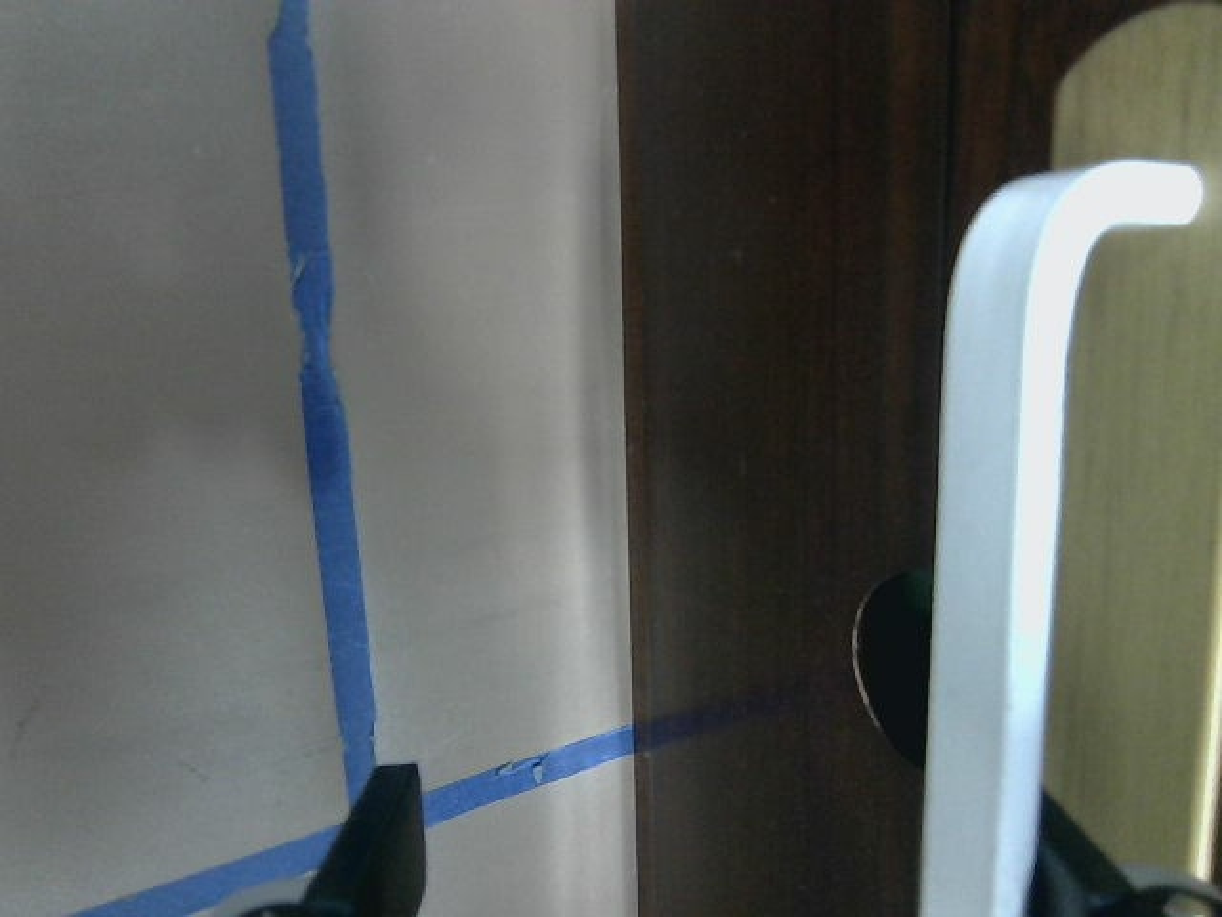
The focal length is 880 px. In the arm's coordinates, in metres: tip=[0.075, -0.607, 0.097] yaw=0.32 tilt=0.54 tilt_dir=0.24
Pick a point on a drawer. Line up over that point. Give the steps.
Drawer: pixel (804, 383)
Where the gripper would land: (456, 608)
Error right in the image ~ 0.044 m
Error up in the image ~ 0.070 m
Image right, in the arm's axes = (cos(yaw), sin(yaw)) = (cos(0.32), sin(0.32)) = (0.949, 0.315)
Image up, in the arm's axes = (-sin(yaw), cos(yaw)) = (-0.315, 0.949)
Move = error right * image right + error up * image up = 0.044 * (0.949, 0.315) + 0.070 * (-0.315, 0.949) = (0.020, 0.080) m
New position = tip + move = (0.075, -0.607) + (0.020, 0.080) = (0.095, -0.527) m
Distance to move = sqrt(0.020**2 + 0.080**2) = 0.082 m
Lined up before moving (within 0.02 m)? 0.082 >= 0.02, so no
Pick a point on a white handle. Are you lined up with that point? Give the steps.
White handle: pixel (991, 554)
Where the gripper would land: (456, 608)
Error right in the image ~ 0.014 m
Error up in the image ~ 0.051 m
Image right, in the arm's axes = (cos(yaw), sin(yaw)) = (cos(0.32), sin(0.32)) = (0.949, 0.315)
Image up, in the arm's axes = (-sin(yaw), cos(yaw)) = (-0.315, 0.949)
Move = error right * image right + error up * image up = 0.014 * (0.949, 0.315) + 0.051 * (-0.315, 0.949) = (-0.003, 0.053) m
New position = tip + move = (0.075, -0.607) + (-0.003, 0.053) = (0.072, -0.554) m
Distance to move = sqrt((-0.003)**2 + 0.053**2) = 0.053 m
Lined up (within 0.02 m)? 0.053 >= 0.02, so no
